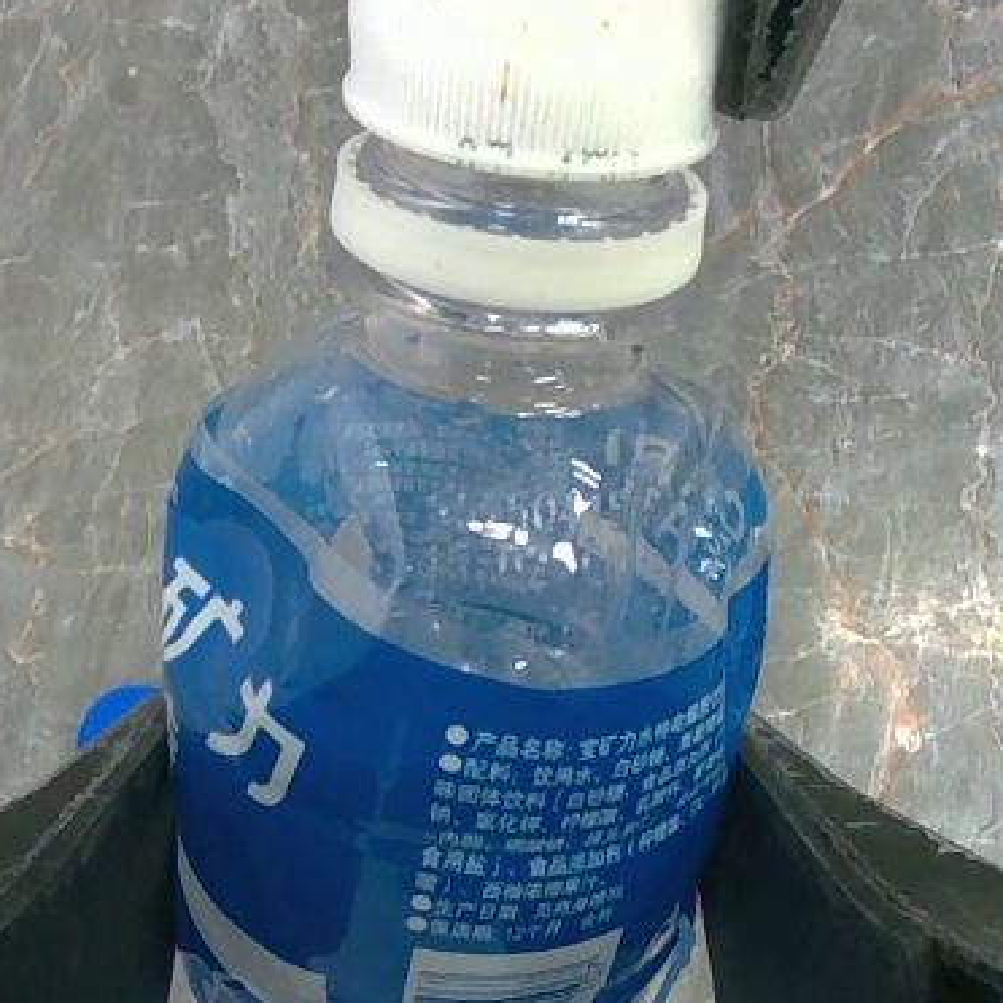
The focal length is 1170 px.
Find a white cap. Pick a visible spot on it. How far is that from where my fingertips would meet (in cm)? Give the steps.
Where the fingertips would meet: at (448, 726), depth: about 14.9 cm
White cap: at (535, 39), depth: about 8.0 cm
Ahead = object depth - fingertip depth = 8.0 - 14.9 = -6.9 cm
Right of the fingertips: about 0.7 cm
Down from the fingertips: about -5.6 cm
Total distance = sqrt(ahead^2 + right^2 + down^2) = sqrt((-6.9)^2 + 0.7^2 + (-5.6)^2) = 8.9 cm
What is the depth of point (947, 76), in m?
0.306
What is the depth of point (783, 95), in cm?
8.8
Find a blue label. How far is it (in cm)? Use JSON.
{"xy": [448, 821], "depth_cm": 10.0}
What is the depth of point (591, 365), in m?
0.096
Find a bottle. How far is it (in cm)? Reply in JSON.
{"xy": [465, 578], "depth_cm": 9.6}
